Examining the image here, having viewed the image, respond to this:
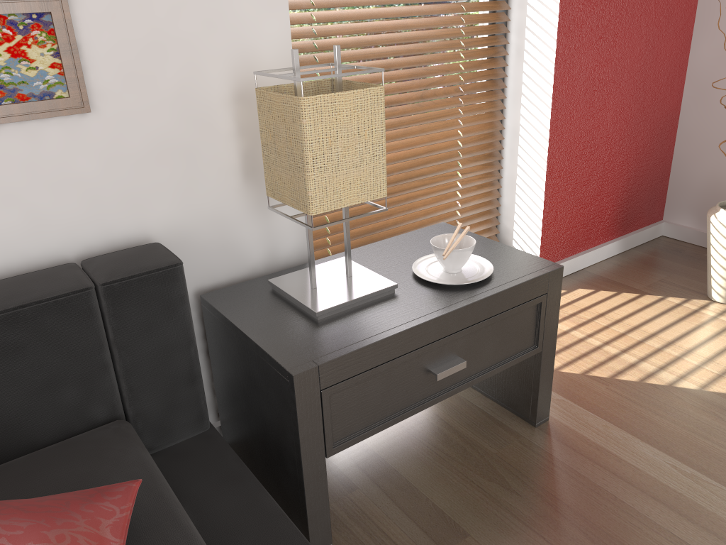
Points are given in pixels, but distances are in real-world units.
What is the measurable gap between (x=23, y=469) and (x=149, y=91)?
2.31 feet

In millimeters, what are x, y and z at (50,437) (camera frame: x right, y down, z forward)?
(-547, 289, 1101)

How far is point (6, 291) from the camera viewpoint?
1039 mm

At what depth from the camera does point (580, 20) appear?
200cm

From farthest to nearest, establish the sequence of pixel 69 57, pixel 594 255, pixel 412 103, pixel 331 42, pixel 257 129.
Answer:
pixel 594 255
pixel 412 103
pixel 331 42
pixel 257 129
pixel 69 57

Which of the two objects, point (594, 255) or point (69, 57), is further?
point (594, 255)

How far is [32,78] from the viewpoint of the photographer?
108 centimetres

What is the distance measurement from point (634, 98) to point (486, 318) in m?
1.44

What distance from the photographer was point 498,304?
1.31m

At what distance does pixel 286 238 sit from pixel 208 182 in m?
0.24

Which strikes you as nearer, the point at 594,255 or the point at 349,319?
the point at 349,319

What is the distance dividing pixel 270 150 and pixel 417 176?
2.97 ft

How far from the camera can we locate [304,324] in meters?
1.21

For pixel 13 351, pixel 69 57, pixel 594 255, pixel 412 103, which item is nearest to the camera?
pixel 13 351

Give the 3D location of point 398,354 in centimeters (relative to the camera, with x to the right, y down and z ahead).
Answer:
(7, 15, 118)

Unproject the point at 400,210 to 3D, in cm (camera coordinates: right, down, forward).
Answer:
(12, -20, 204)

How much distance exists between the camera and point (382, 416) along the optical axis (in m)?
1.22

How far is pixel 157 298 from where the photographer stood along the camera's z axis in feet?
3.73

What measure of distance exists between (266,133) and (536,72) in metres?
1.20

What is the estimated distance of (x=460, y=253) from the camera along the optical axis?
4.39ft

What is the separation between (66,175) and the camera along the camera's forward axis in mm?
1160

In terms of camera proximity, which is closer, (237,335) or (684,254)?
(237,335)

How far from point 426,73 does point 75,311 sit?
1.29 metres
